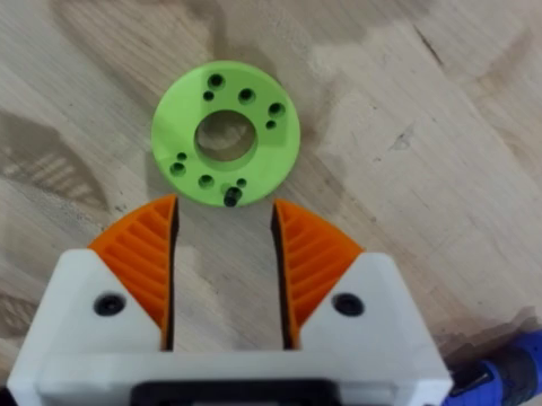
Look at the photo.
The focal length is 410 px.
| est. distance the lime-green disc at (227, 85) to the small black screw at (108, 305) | 13.7 centimetres |
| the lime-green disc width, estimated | 8.6 centimetres |
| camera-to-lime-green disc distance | 23.0 centimetres |
